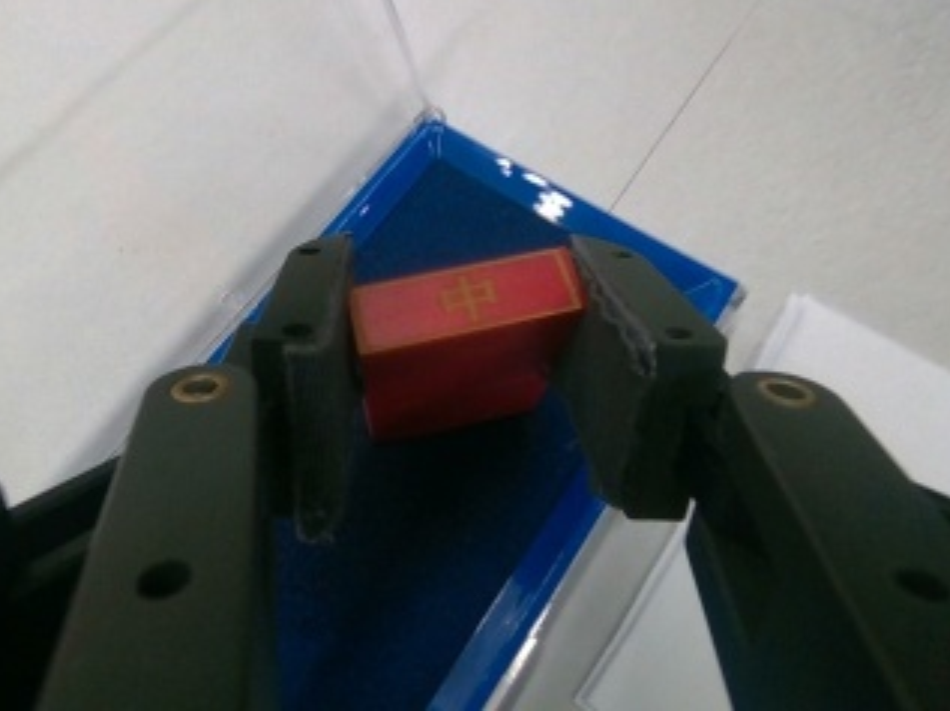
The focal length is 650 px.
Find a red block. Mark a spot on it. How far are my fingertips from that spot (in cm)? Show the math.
Where the fingertips would meet: pixel (442, 323), depth: about 10.8 cm
Red block: pixel (463, 328), depth: about 8.1 cm
Ahead = object depth - fingertip depth = 8.1 - 10.8 = -2.7 cm
Right of the fingertips: about 0.1 cm
Down from the fingertips: about 0.2 cm
Distance = sqrt(ahead^2 + right^2 + down^2) = sqrt((-2.7)^2 + 0.1^2 + 0.2^2) = 2.7 cm
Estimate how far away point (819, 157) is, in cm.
17.1
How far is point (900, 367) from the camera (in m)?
0.15
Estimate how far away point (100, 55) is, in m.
0.19
